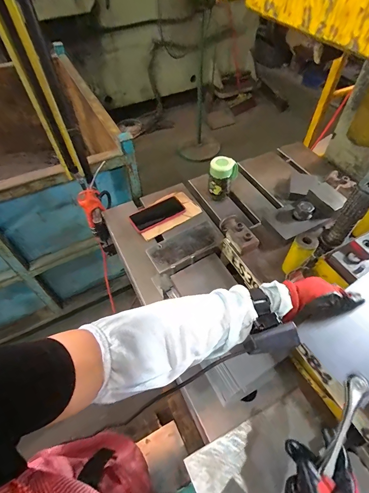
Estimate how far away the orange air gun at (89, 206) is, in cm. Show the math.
Edges: (78, 193), (94, 228)
Real span parallel to the image plane ≈ 11.8 cm
Span in pixels = sqrt((94 - 78)^2 + (228 - 193)^2) = 38 px
Focal length ≈ 280 px
Depth = focal length * real span / span in pixels = 280 * 11.8 / 38 = 86.9 cm
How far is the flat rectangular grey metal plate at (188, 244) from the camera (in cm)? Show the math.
Edges: (153, 264), (218, 231)
Real span parallel to the image plane ≈ 16.5 cm
Span in pixels = sqrt((218 - 153)^2 + (264 - 231)^2) = 73 px
Depth = focal length * real span / span in pixels = 280 * 16.5 / 73 = 63.3 cm
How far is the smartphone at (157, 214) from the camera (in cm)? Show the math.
Edges: (134, 225), (180, 201)
Real span parallel to the image plane ≈ 15.6 cm
Span in pixels = sqrt((180 - 134)^2 + (225 - 201)^2) = 52 px
Depth = focal length * real span / span in pixels = 280 * 15.6 / 52 = 84.0 cm
